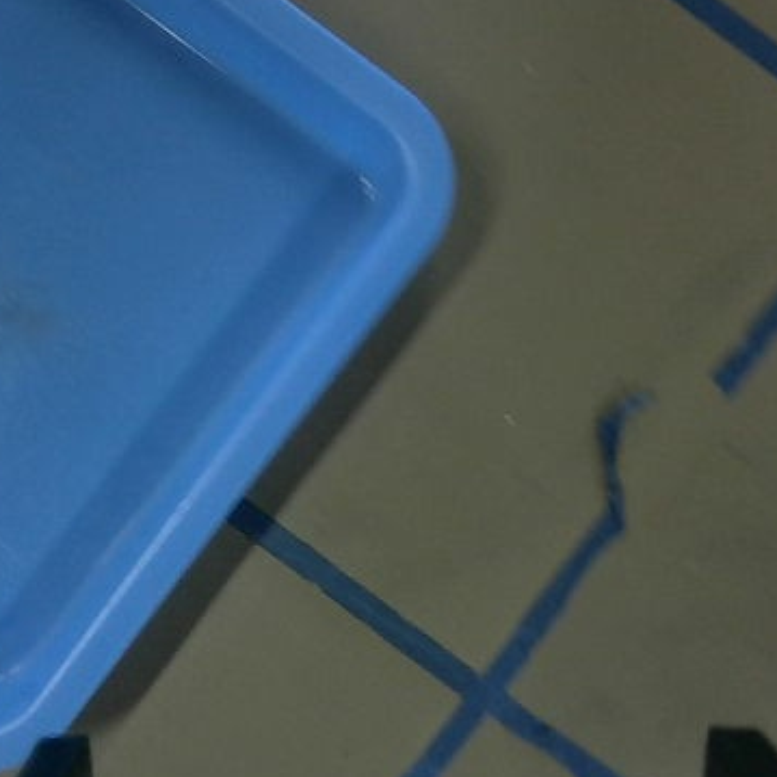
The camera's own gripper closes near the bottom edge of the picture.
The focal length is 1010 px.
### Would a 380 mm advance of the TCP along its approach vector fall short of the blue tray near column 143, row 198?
no

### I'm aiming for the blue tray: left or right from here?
left

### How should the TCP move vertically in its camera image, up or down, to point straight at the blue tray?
up

